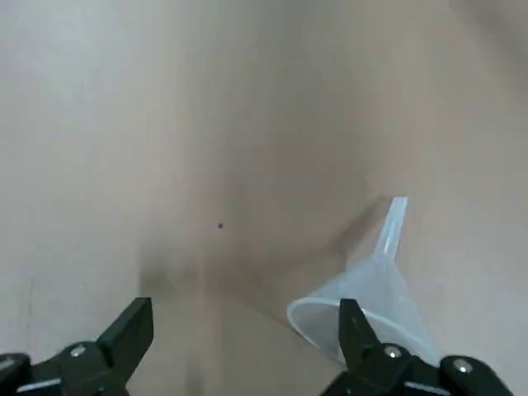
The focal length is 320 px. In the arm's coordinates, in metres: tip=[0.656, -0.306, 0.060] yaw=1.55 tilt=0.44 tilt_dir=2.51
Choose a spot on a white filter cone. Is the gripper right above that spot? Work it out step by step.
White filter cone: at (373, 282)
Spot straight below the gripper: (230, 298)
Offset right in the image ≈ 0.102 m
Offset up in the image ≈ 0.009 m
Image right, in the arm's axes = (cos(yaw), sin(yaw)) = (cos(1.55), sin(1.55)) = (0.021, 1.000)
Image up, in the arm's axes = (-sin(yaw), cos(yaw)) = (-1.000, 0.021)
Move = offset right * image right + offset up * image up = 0.102 * (0.021, 1.000) + 0.009 * (-1.000, 0.021) = (-0.007, 0.102) m
New position = tip + move = (0.656, -0.306) + (-0.007, 0.102) = (0.649, -0.204) m
Distance to move = sqrt((-0.007)^2 + 0.102^2) = 0.102 m
Lined up (within 0.02 m)? 0.102 >= 0.02, so no
